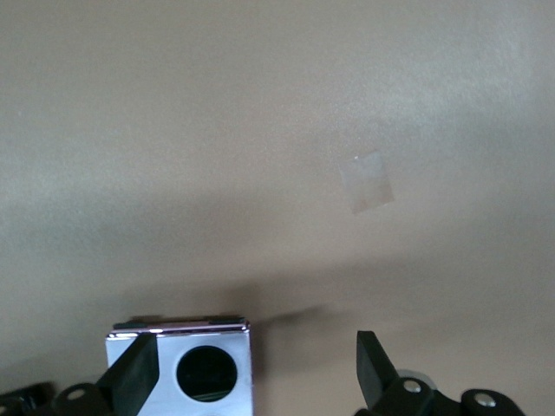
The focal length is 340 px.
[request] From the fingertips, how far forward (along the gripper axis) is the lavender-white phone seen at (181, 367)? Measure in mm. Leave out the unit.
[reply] 9
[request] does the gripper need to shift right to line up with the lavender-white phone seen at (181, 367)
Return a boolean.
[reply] false
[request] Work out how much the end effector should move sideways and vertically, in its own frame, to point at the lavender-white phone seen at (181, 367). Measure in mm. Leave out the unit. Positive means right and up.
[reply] -41, -20
